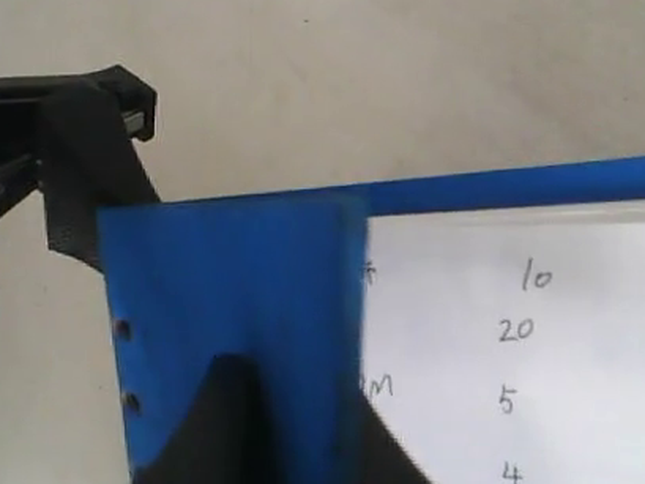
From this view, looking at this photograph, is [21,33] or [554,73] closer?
[554,73]

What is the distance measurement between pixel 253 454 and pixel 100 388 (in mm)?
272

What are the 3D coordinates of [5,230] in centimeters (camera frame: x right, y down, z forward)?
(-18.1, -0.6, 43.9)

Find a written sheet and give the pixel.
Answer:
(607,404)

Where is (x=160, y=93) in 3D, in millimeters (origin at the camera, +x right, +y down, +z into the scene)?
(-77, -71, 365)

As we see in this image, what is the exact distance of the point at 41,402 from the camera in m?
0.377

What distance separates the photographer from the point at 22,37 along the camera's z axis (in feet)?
1.558

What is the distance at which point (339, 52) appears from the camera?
29.1 cm

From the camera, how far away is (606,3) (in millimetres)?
225

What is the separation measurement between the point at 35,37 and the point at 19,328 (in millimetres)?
180

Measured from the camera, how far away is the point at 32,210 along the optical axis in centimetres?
42.3

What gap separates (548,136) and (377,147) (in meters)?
0.062

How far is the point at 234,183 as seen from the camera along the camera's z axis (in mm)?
316

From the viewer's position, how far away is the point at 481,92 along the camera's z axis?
0.246m

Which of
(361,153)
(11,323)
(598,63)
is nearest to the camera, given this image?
(598,63)

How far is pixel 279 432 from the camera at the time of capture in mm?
94

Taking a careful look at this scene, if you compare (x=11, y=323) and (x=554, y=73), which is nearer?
(x=554, y=73)

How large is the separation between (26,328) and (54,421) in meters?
0.059
